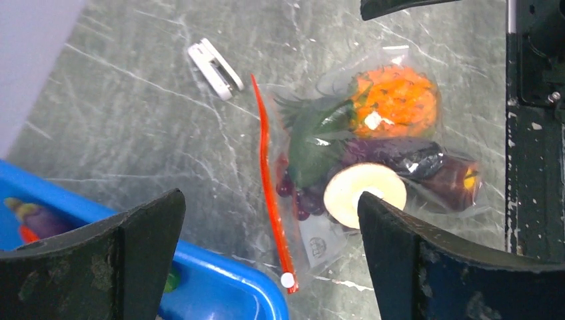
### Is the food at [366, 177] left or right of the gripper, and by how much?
0.084 m to the right

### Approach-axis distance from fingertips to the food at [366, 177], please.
approximately 0.079 m

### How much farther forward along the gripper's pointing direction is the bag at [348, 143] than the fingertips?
approximately 0.116 m

